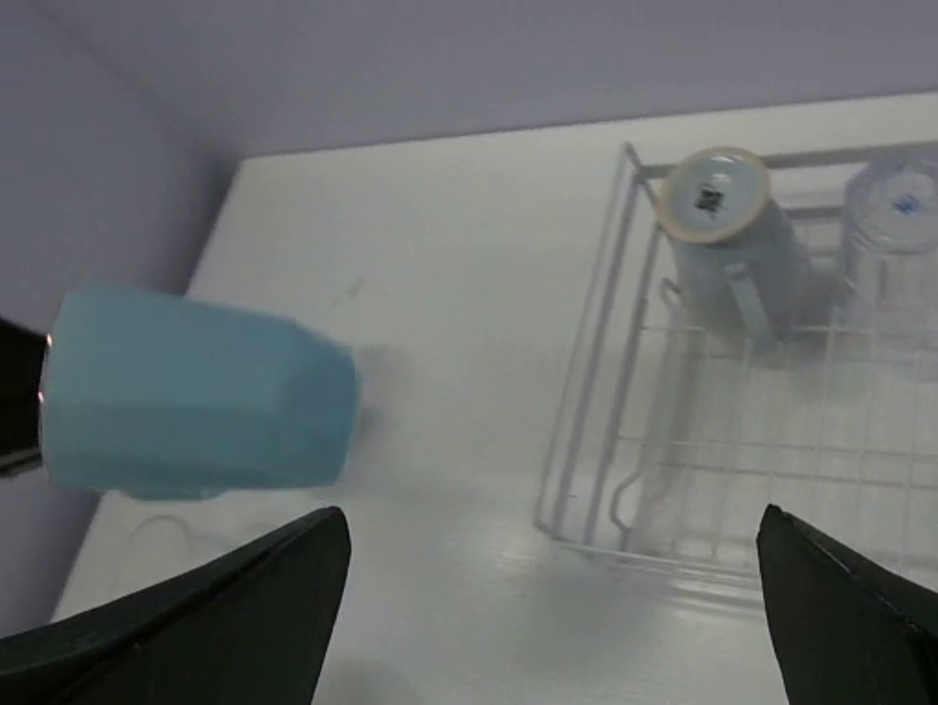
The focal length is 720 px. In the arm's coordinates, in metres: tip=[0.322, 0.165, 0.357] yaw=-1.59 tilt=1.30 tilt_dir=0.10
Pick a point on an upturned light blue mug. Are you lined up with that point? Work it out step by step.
Upturned light blue mug: at (723, 225)
Where the gripper would land if lowered vertically: (794, 671)
Gap right in the picture: about 0.007 m, after correcting for the viewing angle (in raw pixels, the point is left of the landing spot)
Gap up in the picture: about 0.229 m
Picture right, in the arm's axes = (cos(yaw), sin(yaw)) = (cos(-1.59), sin(-1.59)) = (-0.019, -1.000)
Picture up, in the arm's axes = (-sin(yaw), cos(yaw)) = (1.000, -0.019)
Move = gap right * picture right + gap up * picture up = 0.007 * (-0.019, -1.000) + 0.229 * (1.000, -0.019) = (0.229, -0.011) m
New position = tip + move = (0.322, 0.165) + (0.229, -0.011) = (0.551, 0.154) m
Length of the move = sqrt(0.229^2 + (-0.011)^2) = 0.229 m
Lined up (within 0.02 m)? 0.229 >= 0.02, so no
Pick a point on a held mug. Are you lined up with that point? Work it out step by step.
Held mug: at (194, 415)
Where the gripper would land if lowered vertically: (794, 671)
Gap right in the picture: about -0.170 m
Gap up in the picture: about 0.073 m
Picture right, in the arm's axes = (cos(yaw), sin(yaw)) = (cos(-1.59), sin(-1.59)) = (-0.019, -1.000)
Picture up, in the arm's axes = (-sin(yaw), cos(yaw)) = (1.000, -0.019)
Move = gap right * picture right + gap up * picture up = -0.170 * (-0.019, -1.000) + 0.073 * (1.000, -0.019) = (0.076, 0.169) m
New position = tip + move = (0.322, 0.165) + (0.076, 0.169) = (0.398, 0.334) m
Length of the move = sqrt(0.076^2 + 0.169^2) = 0.185 m
Lined up (within 0.02 m)? 0.185 >= 0.02, so no
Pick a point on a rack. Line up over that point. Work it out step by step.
Rack: at (617, 396)
Where the gripper would land if lowered vertically: (794, 671)
Gap right in the picture: about -0.109 m
Gap up in the picture: about 0.204 m
Picture right, in the arm's axes = (cos(yaw), sin(yaw)) = (cos(-1.59), sin(-1.59)) = (-0.019, -1.000)
Picture up, in the arm's axes = (-sin(yaw), cos(yaw)) = (1.000, -0.019)
Move = gap right * picture right + gap up * picture up = -0.109 * (-0.019, -1.000) + 0.204 * (1.000, -0.019) = (0.206, 0.105) m
New position = tip + move = (0.322, 0.165) + (0.206, 0.105) = (0.528, 0.270) m
Length of the move = sqrt(0.206^2 + 0.105^2) = 0.231 m
Lined up already (within 0.02 m)? 0.231 >= 0.02, so no
